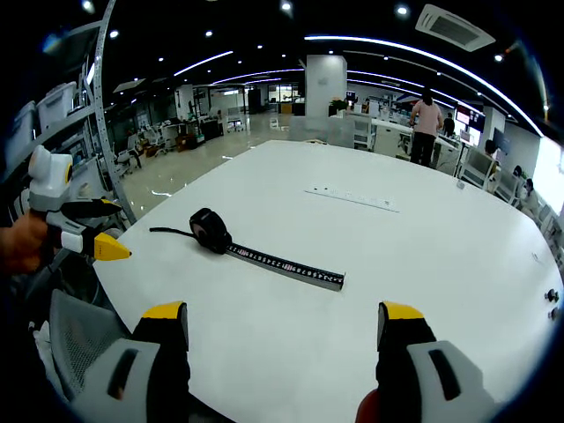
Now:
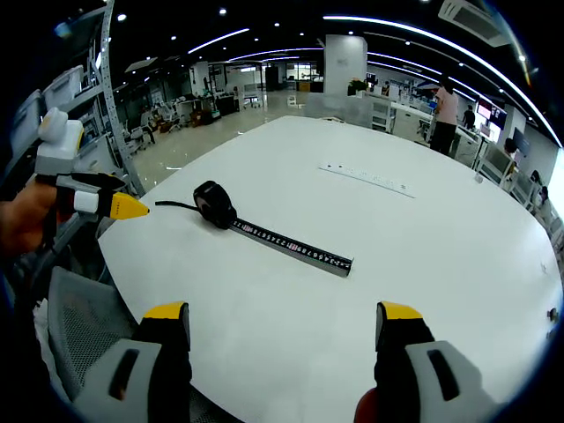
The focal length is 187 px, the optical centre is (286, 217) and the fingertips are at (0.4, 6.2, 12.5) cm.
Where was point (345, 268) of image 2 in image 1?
[338, 283]
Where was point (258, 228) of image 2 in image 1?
[254, 252]
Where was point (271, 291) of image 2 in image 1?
[271, 309]
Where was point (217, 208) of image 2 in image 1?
[213, 234]
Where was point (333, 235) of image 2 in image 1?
[324, 254]
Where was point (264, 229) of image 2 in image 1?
[260, 252]
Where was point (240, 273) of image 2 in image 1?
[239, 294]
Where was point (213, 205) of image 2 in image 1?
[209, 232]
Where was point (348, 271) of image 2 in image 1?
[341, 286]
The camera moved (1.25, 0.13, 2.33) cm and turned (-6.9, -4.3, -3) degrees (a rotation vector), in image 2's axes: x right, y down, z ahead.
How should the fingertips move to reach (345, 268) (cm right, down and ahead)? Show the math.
Match in image 1: (338, 283)
Lens distortion: small
Corrected for the turn = (338, 283) rotated by (6.9, 4.3, 3) degrees = (348, 263)
Disparity in y = 263 - 268 = -5 px, too small to triangulate
Depth by eye ≈ 27.5 cm
Right of the camera ≈ 9.4 cm
Down from the camera ≈ 8.1 cm
From the fingertips = (right, down, depth) - fingertips = (9.4, 8.1, 27.5) - (0.4, 6.2, 12.5) = (9.0, 1.9, 15.0) cm
Would the fingertips close on that exact spot? no
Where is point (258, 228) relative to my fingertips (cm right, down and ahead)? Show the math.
Match in image 1: (254, 252)
Lens distortion: small
Corrected for the turn = (254, 252) rotated by (6.9, 4.3, 3) degrees = (267, 228)
Disparity in x = 267 - 258 = 9 px, too small to triangulate
Depth by eye ≈ 34.7 cm
Right of the camera = (x - centre x) * depth / focal length = (258 - 286) * 34.7 / 187 = -5.2 cm
Down from the camera = (y - centre y) * depth / focal length = (228 - 217) * 34.7 / 187 = 2.0 cm
From the fingertips = (right, down, depth) - fingertips = (-5.2, 2.0, 34.7) - (0.4, 6.2, 12.5) = (-5.6, -4.2, 22.2) cm
Would the fingertips close on that exact spot? no
